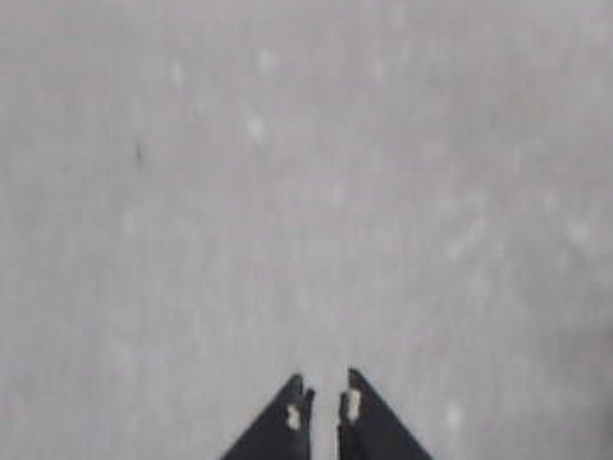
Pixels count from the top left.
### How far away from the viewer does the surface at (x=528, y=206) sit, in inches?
About 18.6 inches.

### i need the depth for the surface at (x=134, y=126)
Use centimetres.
About 52.7 centimetres from the camera.

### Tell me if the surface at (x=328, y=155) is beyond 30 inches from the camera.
No.

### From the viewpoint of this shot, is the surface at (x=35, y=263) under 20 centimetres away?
No.

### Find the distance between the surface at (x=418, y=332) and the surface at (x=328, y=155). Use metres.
My estimate is 0.147 metres.

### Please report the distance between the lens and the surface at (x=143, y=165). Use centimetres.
Looks like 49.9 centimetres.

